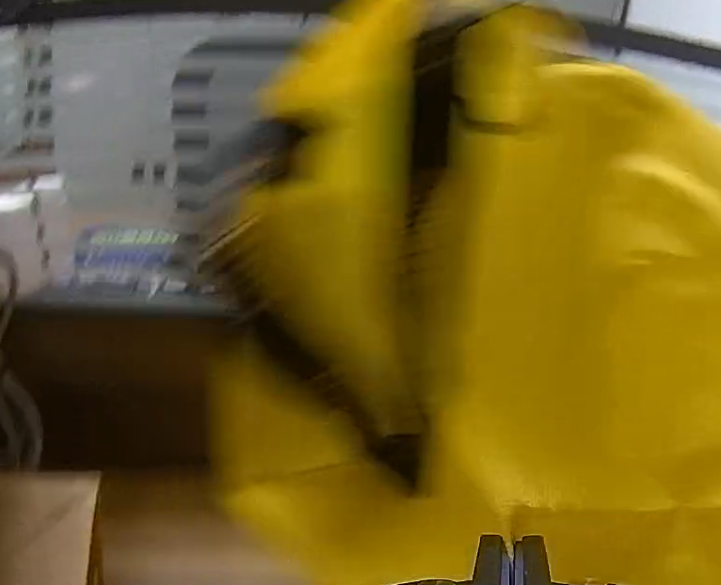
<question>Give the depth of the spot at (266, 577) relative to the camera.</question>
<answer>It's 43.9 centimeters away.</answer>
<question>The spot at (183, 412) is how far from the camera?</question>
<answer>That's 53.1 centimeters.</answer>
<question>which of the spot at (75, 536) and the spot at (149, 435) does the camera see from farther away</question>
<answer>That would be the spot at (149, 435).</answer>
